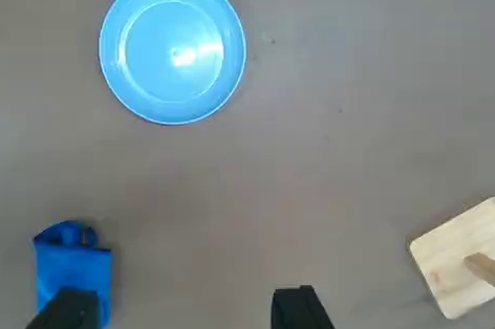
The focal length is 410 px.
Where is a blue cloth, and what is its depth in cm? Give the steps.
Location: (70, 269)
Edges: (36, 275), (112, 275)
Span in the image = 112 - 36 = 76 px
Real span: about 10.8 cm
Depth = focal length * real span / span in the image = 410 * 10.8 / 76 = 58.3 cm
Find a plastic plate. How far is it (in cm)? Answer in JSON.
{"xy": [171, 48], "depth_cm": 56.4}
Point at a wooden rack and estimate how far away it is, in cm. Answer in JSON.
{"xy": [475, 273], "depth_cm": 62.1}
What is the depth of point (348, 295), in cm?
65.4
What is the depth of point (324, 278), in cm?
64.6
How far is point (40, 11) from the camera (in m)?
0.56
